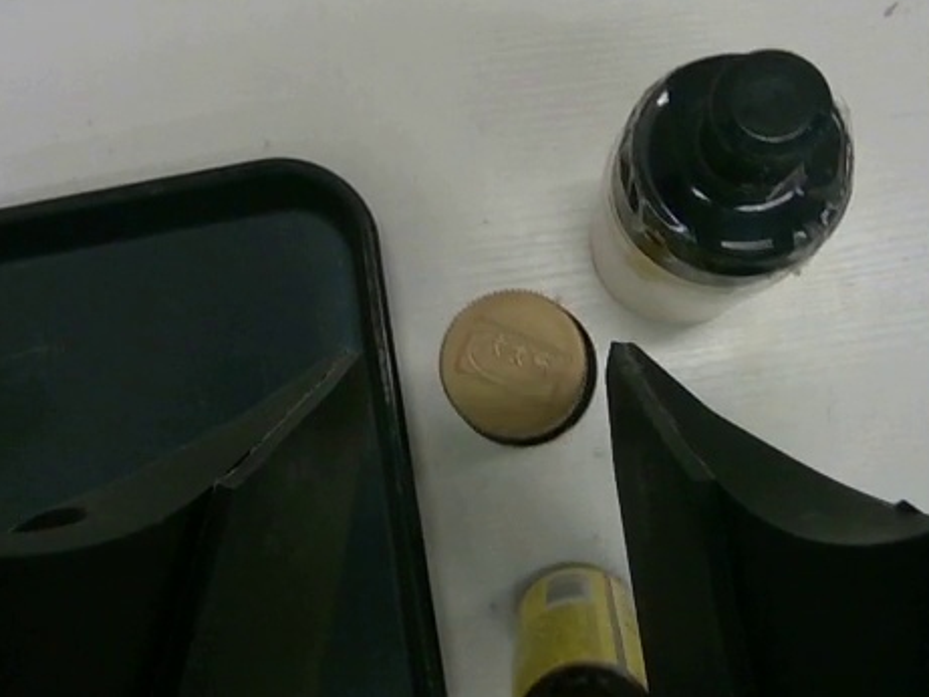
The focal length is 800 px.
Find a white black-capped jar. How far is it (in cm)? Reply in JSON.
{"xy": [726, 186], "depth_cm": 18.4}
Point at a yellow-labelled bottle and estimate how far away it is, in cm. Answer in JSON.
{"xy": [579, 637], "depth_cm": 20.6}
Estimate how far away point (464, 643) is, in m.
0.283
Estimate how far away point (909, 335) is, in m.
0.293
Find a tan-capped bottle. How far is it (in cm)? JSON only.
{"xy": [514, 365], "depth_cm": 13.9}
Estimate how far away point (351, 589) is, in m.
0.286
